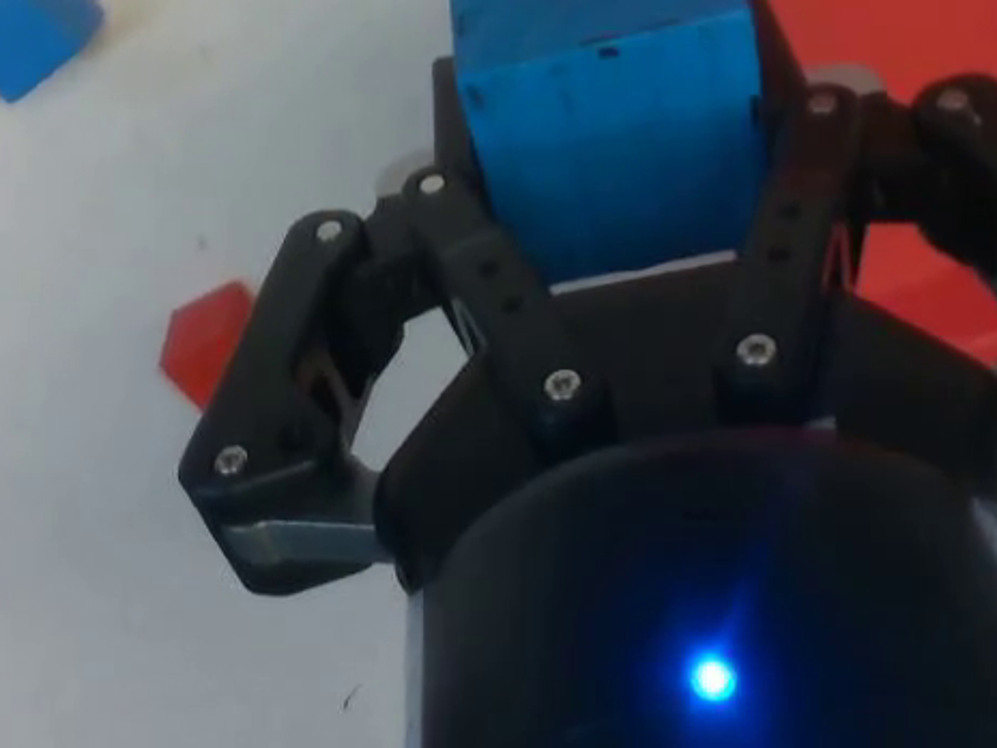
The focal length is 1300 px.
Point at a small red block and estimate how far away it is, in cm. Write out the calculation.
Position in the image: (200, 338)
Edges: (177, 386), (225, 285)
Apparent size = √((225 - 177)² + (386 - 285)²) = 112 px
Physical size ≈ 3.8 cm
Distance = focal length · physical size / apparent size = 1300 · 3.8 / 112 = 44.1 cm
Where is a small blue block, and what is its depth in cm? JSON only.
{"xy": [29, 18], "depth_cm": 36.5}
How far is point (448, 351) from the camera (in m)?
0.47
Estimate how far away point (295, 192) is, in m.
0.43
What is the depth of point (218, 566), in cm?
53.4
